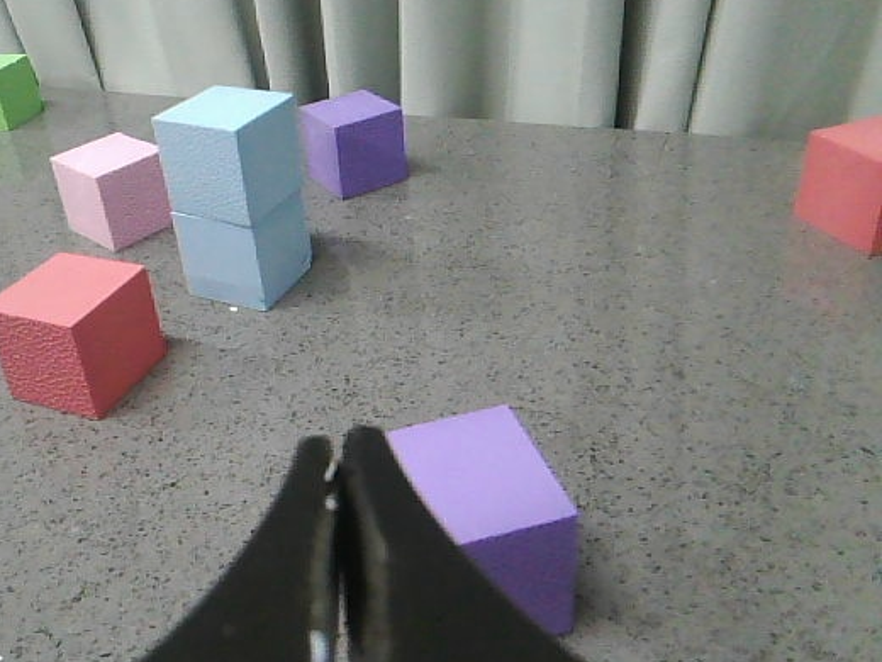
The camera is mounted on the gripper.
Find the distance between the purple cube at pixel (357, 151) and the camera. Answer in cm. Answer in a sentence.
The purple cube at pixel (357, 151) has a depth from the camera of 63.0 centimeters.
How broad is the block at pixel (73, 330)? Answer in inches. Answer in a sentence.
A gripper closing on the block at pixel (73, 330) needs an opening of about 3.4 inches.
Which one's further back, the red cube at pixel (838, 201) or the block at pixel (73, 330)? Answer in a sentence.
Measured from the camera, the farther of the red cube at pixel (838, 201) and the block at pixel (73, 330) is the red cube.
